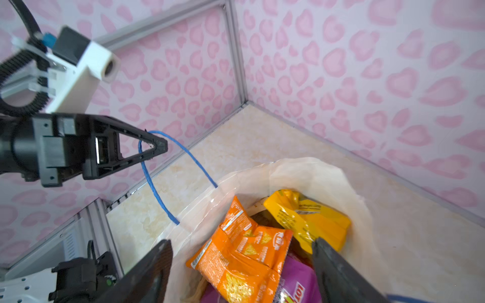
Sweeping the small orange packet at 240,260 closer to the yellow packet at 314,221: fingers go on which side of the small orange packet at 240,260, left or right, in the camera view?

left

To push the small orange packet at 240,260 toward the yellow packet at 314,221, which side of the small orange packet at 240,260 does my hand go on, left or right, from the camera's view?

left

